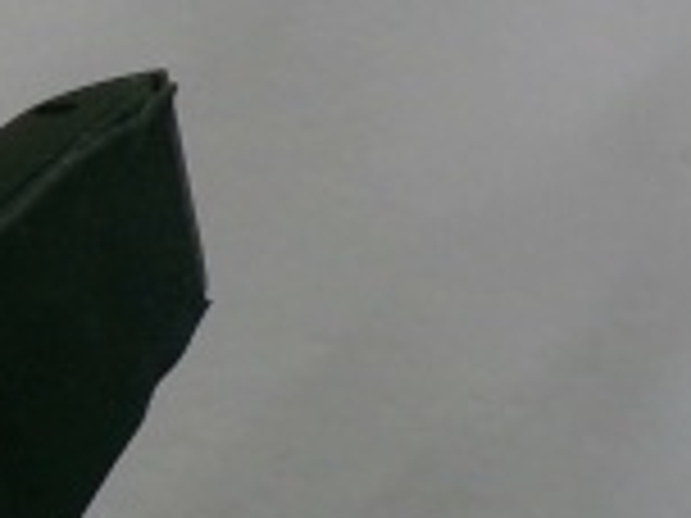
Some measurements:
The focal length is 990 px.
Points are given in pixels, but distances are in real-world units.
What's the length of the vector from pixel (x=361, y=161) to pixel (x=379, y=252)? 0.7 in
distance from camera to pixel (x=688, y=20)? 7.4 in
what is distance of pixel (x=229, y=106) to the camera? 7.8 in
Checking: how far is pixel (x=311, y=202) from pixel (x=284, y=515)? 2.2 in
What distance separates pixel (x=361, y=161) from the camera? 7.5 in
